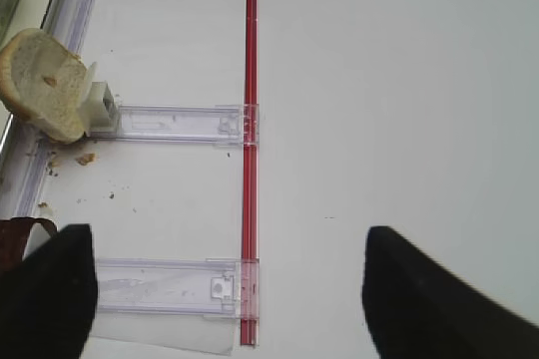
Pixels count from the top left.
the patties at (9,244) offset from gripper (L/R) = Left 12.8 cm
depth to the patties at (9,244) = 28.7 cm
